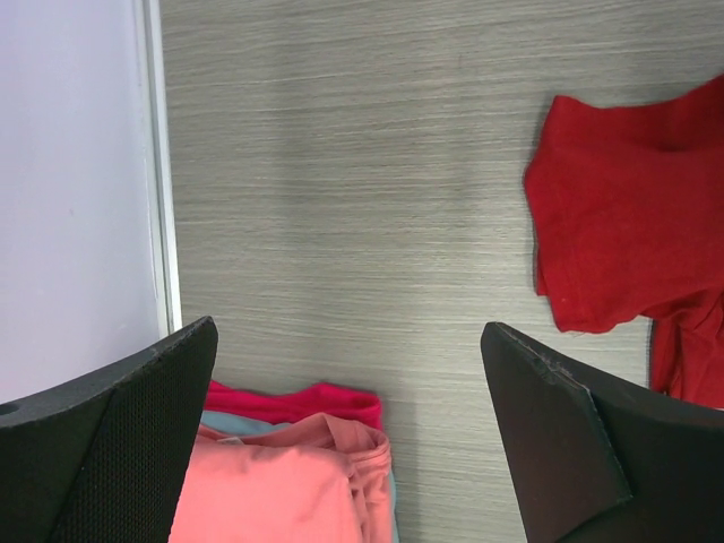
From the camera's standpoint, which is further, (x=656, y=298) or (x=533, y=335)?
(x=533, y=335)

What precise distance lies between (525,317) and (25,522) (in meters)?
0.354

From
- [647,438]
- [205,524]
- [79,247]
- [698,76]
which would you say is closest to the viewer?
[647,438]

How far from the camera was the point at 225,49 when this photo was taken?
0.389m

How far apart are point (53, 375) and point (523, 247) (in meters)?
0.405

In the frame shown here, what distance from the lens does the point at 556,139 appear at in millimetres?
330

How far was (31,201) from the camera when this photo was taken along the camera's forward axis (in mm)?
344

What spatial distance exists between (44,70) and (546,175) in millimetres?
404

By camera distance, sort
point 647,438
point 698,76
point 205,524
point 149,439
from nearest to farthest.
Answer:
point 647,438 < point 149,439 < point 698,76 < point 205,524

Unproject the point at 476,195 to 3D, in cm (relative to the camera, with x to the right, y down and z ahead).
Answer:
(9.3, -6.4, 36.1)

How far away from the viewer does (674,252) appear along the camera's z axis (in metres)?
0.315

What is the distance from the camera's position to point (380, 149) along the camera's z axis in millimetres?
373

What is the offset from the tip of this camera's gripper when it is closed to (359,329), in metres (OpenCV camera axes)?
(0.000, 0.032, 0.252)

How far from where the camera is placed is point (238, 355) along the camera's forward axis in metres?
0.432

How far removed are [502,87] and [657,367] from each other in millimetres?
250

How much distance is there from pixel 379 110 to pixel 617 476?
341mm

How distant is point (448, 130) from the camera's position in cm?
35.9

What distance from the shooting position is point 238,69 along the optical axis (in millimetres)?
389

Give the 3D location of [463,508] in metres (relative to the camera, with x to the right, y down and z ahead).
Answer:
(0.092, 0.215, 0.404)

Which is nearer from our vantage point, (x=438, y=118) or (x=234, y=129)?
(x=438, y=118)

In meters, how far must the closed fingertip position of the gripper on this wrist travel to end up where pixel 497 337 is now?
0.046

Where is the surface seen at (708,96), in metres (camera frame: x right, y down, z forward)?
(0.241, -0.124, 0.307)

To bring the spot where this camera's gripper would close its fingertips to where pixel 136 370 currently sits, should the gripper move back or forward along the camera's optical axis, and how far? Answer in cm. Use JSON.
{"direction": "back", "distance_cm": 5.2}

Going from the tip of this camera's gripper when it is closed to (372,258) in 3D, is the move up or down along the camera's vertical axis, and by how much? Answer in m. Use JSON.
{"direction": "up", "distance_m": 0.032}

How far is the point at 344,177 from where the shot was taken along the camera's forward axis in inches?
15.08

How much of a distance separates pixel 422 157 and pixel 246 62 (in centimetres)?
17.7

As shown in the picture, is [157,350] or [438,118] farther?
[438,118]
